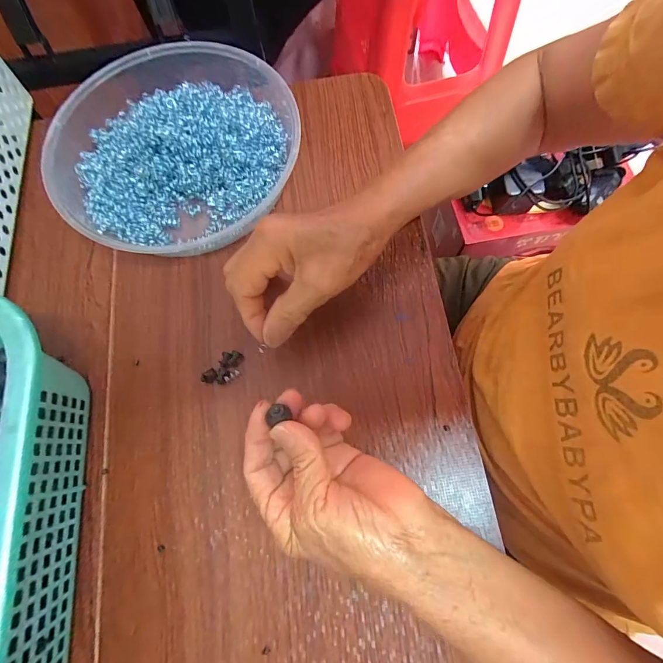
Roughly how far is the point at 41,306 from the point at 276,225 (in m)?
0.250

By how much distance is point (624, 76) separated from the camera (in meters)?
0.199

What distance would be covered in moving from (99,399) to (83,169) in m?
0.220

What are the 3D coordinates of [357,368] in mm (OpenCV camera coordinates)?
(21, 30, 288)

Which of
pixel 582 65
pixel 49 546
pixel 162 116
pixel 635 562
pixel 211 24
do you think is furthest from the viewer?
pixel 211 24

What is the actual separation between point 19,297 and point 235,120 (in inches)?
9.82

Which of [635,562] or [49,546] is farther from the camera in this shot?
[49,546]

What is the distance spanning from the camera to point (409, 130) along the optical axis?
88.9cm

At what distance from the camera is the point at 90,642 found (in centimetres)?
23.5

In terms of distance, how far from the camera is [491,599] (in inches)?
7.11

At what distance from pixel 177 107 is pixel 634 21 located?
12.78 inches

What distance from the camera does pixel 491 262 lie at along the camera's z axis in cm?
43.4

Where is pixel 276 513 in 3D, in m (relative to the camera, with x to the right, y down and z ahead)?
(-0.031, 0.105, 0.202)

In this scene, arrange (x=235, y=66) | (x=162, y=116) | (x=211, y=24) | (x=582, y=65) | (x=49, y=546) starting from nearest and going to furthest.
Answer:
1. (x=49, y=546)
2. (x=582, y=65)
3. (x=162, y=116)
4. (x=235, y=66)
5. (x=211, y=24)

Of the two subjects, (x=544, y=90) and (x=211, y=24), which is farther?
(x=211, y=24)

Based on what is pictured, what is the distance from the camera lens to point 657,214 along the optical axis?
180 mm

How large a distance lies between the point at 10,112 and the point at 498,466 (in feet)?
1.809

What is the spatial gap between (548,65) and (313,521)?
0.345 m

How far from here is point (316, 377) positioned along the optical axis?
286mm

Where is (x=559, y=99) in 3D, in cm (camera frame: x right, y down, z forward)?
(16.7, -17.0, 25.7)

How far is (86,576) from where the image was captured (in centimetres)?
24.6

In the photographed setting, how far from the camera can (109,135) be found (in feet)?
1.139

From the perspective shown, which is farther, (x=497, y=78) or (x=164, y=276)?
(x=164, y=276)
